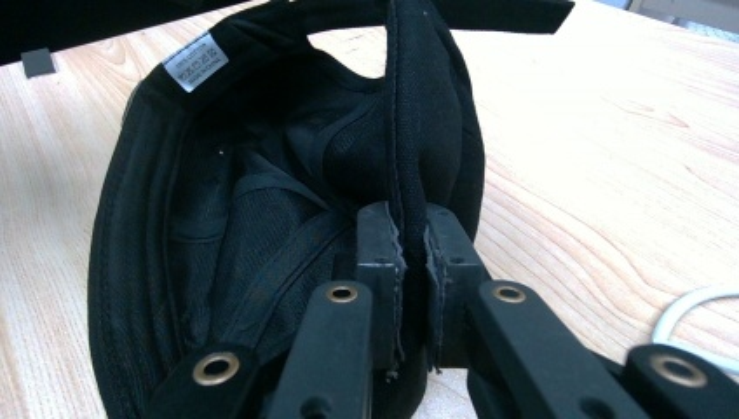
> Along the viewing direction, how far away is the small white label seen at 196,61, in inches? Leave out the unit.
7.7
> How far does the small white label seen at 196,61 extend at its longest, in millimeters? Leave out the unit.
28
